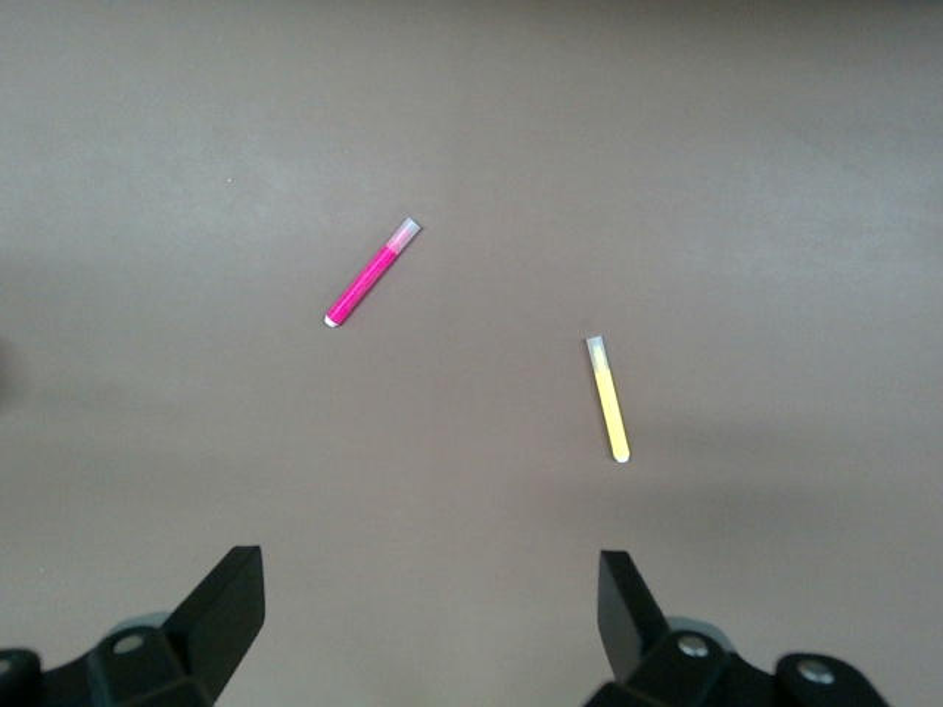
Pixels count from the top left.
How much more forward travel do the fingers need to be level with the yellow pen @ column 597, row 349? Around 41.5 cm.
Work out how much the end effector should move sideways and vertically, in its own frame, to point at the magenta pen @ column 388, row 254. Left 7.1 cm / up 11.3 cm.
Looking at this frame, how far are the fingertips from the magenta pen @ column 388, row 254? Around 43.6 cm.
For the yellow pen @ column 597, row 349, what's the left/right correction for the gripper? Right 13.8 cm.
